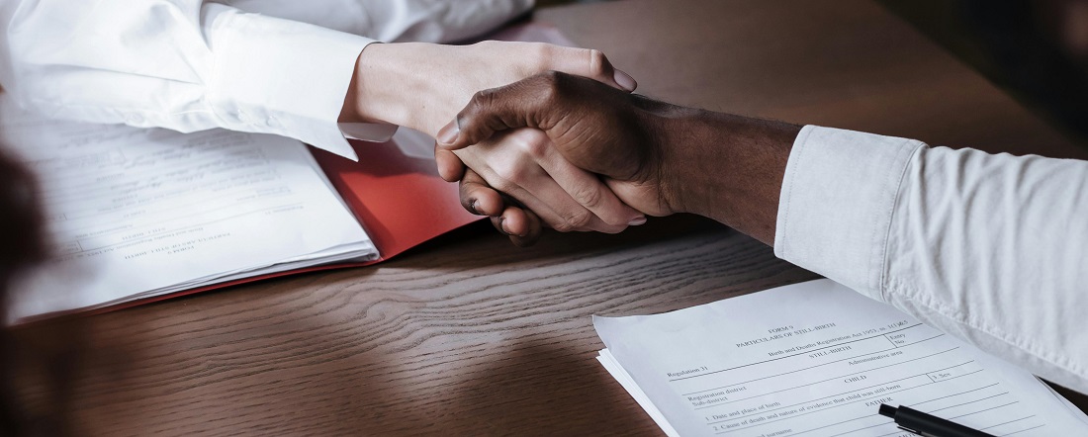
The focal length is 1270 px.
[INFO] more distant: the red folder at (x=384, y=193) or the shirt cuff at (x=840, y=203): The red folder
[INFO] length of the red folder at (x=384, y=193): 38.5 centimeters
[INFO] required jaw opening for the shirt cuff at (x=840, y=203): 7.7 centimeters
